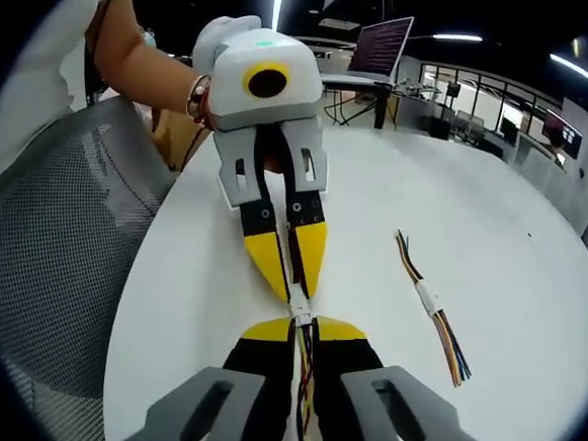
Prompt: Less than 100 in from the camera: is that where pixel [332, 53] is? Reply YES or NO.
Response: NO

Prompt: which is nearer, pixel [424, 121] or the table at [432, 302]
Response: table at [432, 302]

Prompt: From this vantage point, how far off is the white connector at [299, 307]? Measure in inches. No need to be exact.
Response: 5

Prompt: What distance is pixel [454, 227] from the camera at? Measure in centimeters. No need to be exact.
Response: 22

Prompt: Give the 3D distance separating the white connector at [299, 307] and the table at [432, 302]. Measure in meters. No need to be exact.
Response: 0.11

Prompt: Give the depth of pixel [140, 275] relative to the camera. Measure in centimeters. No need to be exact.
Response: 16

